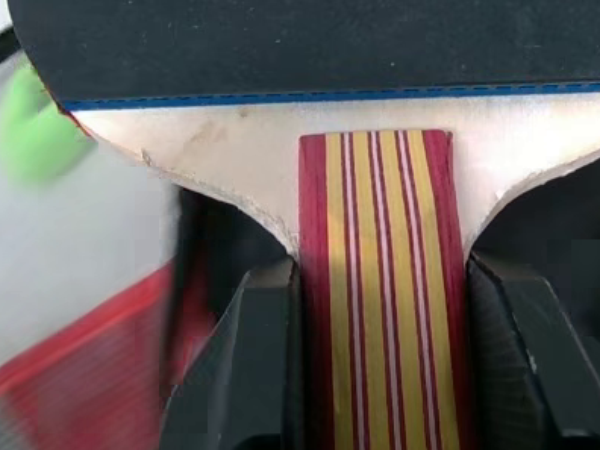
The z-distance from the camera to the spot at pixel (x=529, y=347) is 6.6 cm.
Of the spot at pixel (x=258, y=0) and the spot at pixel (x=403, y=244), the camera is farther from the spot at pixel (x=258, y=0).
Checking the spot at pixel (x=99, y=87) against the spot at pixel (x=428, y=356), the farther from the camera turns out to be the spot at pixel (x=99, y=87).
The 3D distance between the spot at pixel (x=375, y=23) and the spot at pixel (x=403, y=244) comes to 4.5 cm.
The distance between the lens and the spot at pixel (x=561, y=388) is 6.2 cm.
